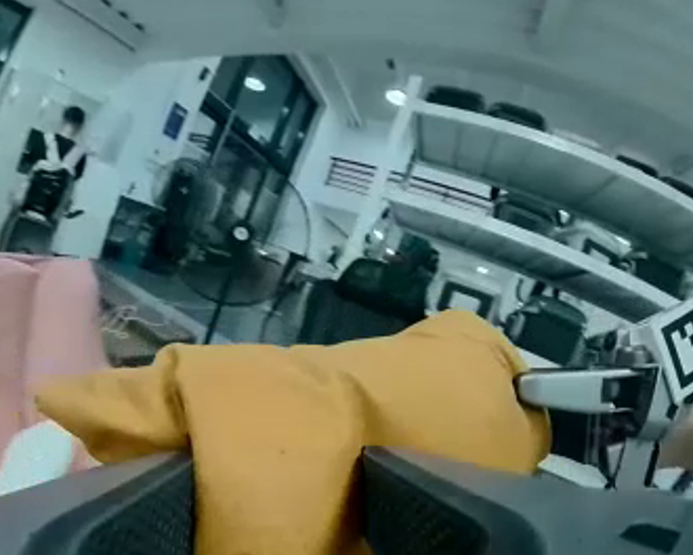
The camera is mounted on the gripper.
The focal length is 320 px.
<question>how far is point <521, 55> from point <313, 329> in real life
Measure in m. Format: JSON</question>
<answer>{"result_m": 2.00}</answer>
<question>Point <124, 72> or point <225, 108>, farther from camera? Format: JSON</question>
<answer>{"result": "point <225, 108>"}</answer>
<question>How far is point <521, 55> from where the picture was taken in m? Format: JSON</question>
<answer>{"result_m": 1.66}</answer>
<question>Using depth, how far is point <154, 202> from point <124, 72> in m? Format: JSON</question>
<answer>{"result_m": 1.65}</answer>
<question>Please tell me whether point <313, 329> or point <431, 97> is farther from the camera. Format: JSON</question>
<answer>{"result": "point <431, 97>"}</answer>
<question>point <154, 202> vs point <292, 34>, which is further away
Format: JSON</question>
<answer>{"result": "point <154, 202>"}</answer>
